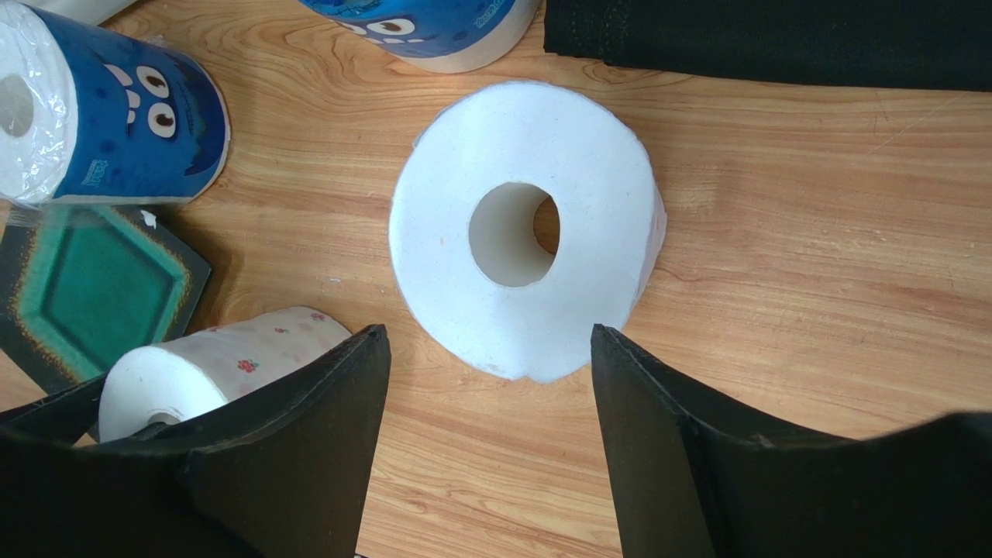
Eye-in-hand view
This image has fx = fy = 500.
- How far does the camera sit from the plate at x=101, y=276?
- Around 41.7 cm.
- How wide is the bare white roll at x=525, y=144, for grasping purposes?
- Around 10.4 cm.
- Estimate how far the plate at x=101, y=276 lies from the bare white roll at x=525, y=144 in the physical scene.
- Around 41.5 cm.
